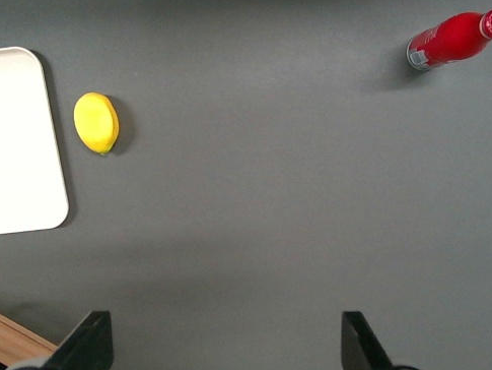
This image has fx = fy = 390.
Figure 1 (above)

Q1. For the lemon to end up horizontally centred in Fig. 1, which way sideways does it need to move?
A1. right

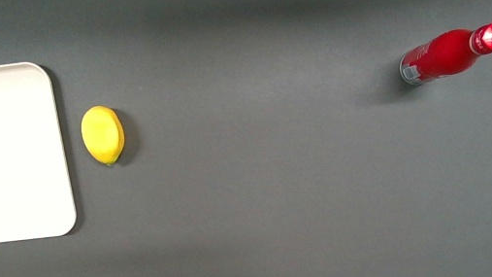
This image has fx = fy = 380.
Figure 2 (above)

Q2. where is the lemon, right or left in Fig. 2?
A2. left

